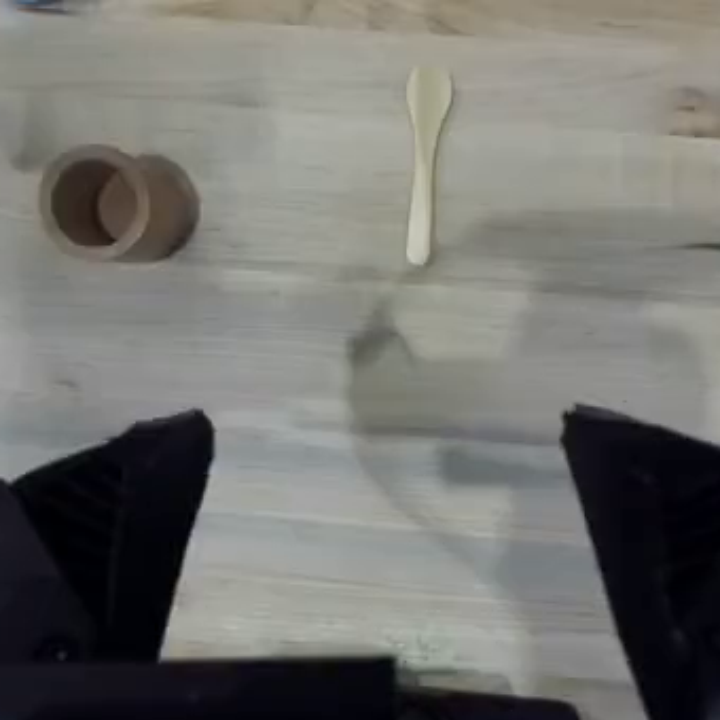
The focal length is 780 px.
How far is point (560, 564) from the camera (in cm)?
45.8
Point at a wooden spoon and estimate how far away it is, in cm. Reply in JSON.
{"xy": [430, 83], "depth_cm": 42.6}
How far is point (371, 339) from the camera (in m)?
0.447
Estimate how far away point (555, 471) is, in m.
0.451
